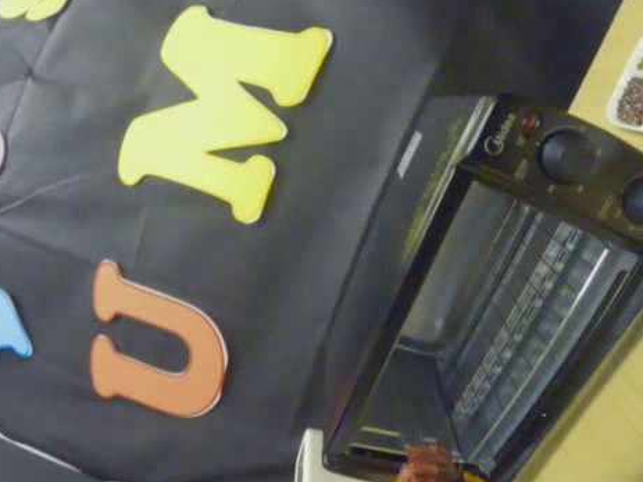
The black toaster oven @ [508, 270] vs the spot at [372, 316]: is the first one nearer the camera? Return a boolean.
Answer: false
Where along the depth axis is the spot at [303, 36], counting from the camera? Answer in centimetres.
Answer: 62.2 centimetres, roughly.
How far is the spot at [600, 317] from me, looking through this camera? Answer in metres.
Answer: Somewhere near 0.279 metres.
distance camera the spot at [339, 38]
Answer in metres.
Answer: Roughly 0.614 metres.
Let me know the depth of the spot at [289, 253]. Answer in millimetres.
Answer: 694 millimetres.
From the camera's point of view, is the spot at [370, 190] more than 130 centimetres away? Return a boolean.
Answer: false
